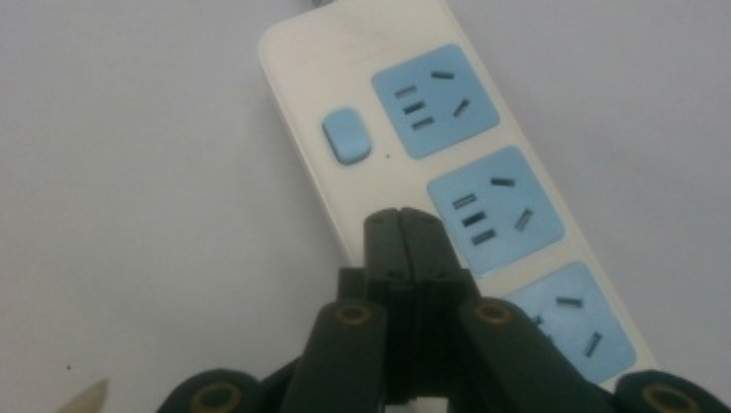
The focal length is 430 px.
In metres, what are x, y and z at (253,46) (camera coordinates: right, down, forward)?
(-0.047, -0.068, 0.182)

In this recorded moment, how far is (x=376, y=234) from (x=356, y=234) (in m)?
0.04

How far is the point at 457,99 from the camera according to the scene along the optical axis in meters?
0.15

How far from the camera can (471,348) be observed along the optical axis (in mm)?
65

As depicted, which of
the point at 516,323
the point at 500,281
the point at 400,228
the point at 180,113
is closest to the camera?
the point at 516,323

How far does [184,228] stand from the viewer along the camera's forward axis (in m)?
0.16

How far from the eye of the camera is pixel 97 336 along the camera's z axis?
0.496ft

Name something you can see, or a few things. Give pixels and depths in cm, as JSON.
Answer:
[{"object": "power strip", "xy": [457, 176], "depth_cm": 13.9}, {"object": "blue switch", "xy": [344, 135], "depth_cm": 14.0}]

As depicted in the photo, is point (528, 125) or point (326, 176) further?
point (528, 125)

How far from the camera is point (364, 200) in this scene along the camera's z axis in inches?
5.37

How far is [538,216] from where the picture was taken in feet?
0.45

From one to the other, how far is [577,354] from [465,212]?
2.08 inches

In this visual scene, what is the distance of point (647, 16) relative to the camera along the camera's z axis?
19.2 centimetres

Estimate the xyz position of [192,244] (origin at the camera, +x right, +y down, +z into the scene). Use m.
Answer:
(-0.065, 0.014, 0.161)

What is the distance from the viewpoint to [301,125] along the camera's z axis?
143 millimetres

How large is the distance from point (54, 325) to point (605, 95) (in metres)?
0.23

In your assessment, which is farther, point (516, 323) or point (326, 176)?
point (326, 176)

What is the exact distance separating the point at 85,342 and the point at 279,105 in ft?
0.36
